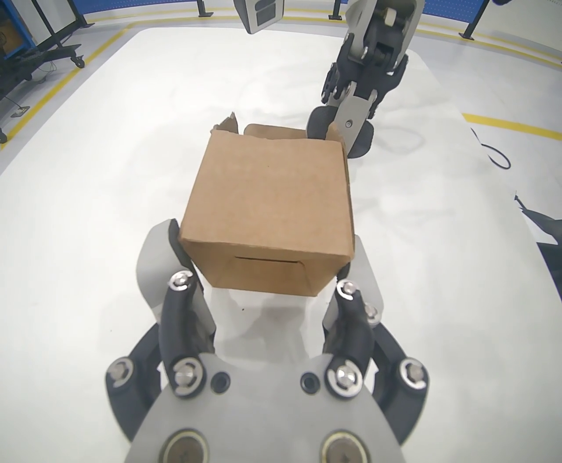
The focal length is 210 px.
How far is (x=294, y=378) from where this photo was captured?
0.057 meters

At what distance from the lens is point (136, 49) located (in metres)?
0.369

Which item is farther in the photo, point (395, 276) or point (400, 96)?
point (400, 96)

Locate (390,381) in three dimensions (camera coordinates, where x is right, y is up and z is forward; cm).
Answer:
(4.1, -4.9, 6.7)

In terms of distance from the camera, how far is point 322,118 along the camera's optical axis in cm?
17.8

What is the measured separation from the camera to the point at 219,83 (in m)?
0.307

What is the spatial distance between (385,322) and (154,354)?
152 millimetres

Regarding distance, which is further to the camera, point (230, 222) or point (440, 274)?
point (440, 274)

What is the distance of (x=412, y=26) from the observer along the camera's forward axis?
0.127 m

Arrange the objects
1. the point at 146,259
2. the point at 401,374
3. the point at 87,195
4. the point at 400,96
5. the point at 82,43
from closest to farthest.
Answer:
the point at 401,374 → the point at 146,259 → the point at 87,195 → the point at 400,96 → the point at 82,43

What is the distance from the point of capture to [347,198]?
4.03 inches

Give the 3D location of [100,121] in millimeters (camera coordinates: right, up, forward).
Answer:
(-220, 149, 260)

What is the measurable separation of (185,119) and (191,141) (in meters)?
0.046

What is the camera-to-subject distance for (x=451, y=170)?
0.236 meters

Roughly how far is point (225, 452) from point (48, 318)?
188mm

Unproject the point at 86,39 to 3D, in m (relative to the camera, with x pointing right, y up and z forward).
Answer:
(-1.991, 2.150, 2.021)

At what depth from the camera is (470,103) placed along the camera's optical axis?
135.9 centimetres

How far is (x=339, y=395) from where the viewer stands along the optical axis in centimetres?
5.2

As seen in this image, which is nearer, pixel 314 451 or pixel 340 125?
pixel 314 451

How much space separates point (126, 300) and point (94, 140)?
0.212 meters

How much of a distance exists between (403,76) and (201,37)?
391 millimetres

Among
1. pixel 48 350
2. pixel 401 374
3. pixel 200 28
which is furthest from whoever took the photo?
pixel 200 28
